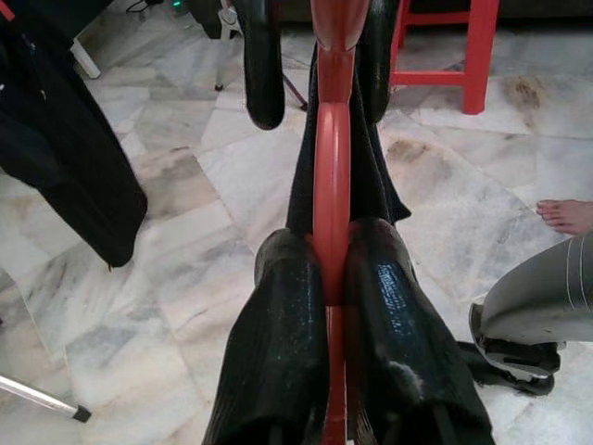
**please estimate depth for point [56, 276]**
Roughly 105.9 centimeters.

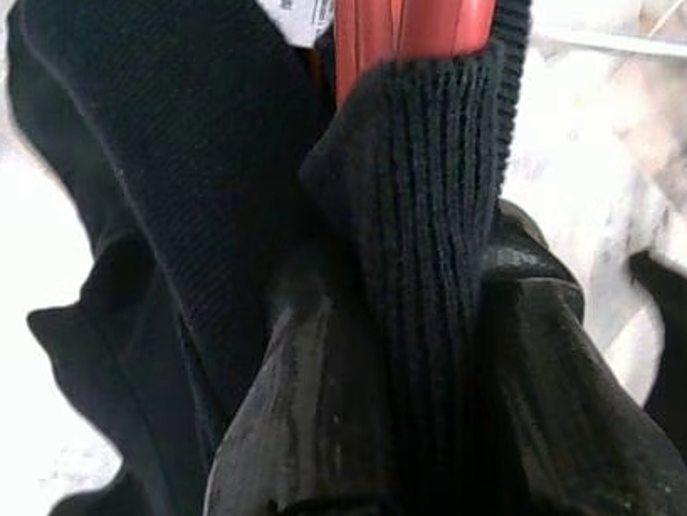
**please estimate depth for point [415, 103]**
Roughly 6.3 centimeters.

